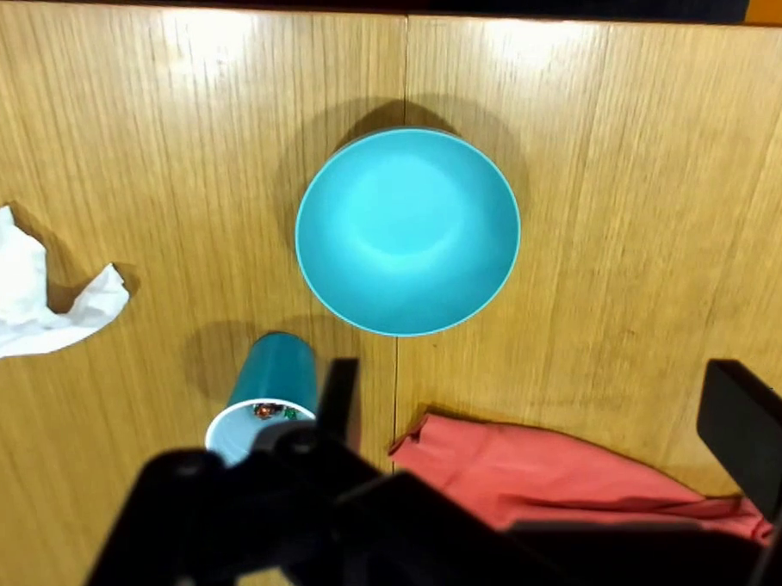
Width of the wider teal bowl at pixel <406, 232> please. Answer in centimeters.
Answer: 18.1
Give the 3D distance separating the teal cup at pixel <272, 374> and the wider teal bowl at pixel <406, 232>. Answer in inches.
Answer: 6.7
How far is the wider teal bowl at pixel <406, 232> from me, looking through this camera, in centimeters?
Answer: 55.7
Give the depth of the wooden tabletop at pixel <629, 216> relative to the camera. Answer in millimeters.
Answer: 580
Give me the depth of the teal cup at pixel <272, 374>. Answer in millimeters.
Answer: 549
